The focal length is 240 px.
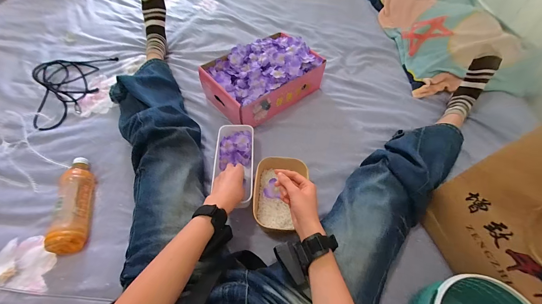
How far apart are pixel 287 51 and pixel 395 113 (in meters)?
0.384

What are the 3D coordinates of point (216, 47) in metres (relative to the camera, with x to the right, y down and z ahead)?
(-0.204, -0.390, 0.898)

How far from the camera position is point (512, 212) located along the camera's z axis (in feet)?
1.267

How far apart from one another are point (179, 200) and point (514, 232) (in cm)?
57.5

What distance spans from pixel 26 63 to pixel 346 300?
1137 mm

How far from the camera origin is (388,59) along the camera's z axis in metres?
0.892

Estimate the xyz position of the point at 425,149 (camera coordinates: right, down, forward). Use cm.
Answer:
(38.3, -0.6, 60.2)

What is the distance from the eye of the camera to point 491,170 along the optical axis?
0.400 m

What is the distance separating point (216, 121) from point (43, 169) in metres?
0.430

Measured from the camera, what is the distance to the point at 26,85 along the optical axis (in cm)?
74.7

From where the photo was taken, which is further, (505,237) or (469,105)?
(469,105)

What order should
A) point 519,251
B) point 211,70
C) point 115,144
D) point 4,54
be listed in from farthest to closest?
point 4,54 > point 211,70 > point 115,144 > point 519,251

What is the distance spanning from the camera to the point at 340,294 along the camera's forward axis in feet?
1.151

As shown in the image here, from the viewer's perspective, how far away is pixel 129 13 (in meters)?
0.971

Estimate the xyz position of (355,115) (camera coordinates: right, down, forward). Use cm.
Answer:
(26.8, -11.4, 76.4)

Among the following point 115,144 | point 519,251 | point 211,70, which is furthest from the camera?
point 211,70

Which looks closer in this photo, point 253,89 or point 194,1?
point 253,89

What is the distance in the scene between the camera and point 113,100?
714mm

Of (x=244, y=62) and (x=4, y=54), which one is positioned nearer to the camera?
(x=244, y=62)

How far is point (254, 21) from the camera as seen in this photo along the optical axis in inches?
39.64

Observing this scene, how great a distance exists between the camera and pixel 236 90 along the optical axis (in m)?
0.689

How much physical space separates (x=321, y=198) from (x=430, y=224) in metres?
0.243

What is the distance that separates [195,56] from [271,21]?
374 mm
